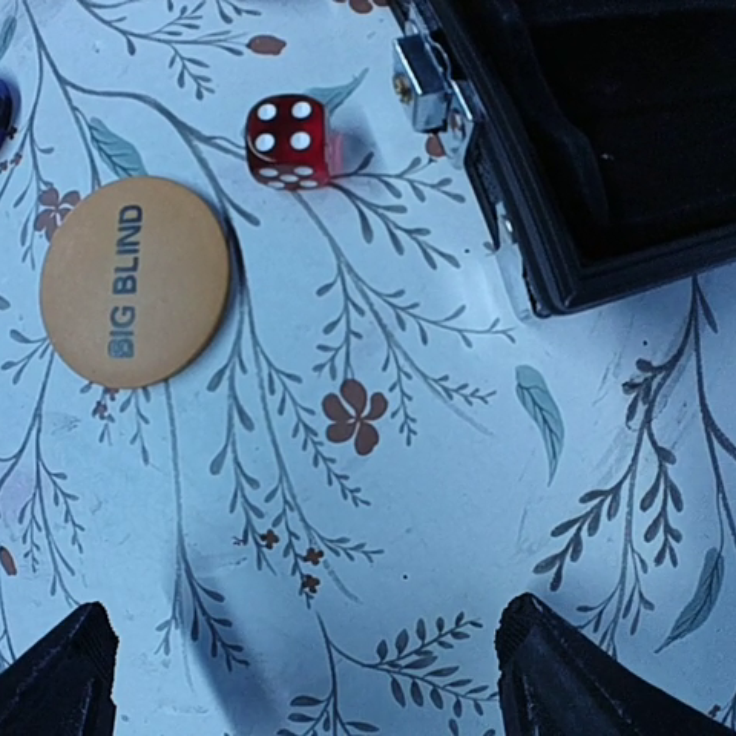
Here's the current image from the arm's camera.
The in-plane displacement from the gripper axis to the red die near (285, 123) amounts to 0.4cm to the left and 8.9cm up.
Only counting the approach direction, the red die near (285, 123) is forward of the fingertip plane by 4.2cm.
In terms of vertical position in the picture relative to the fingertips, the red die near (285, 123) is further up.
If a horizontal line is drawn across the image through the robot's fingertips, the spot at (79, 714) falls below it.
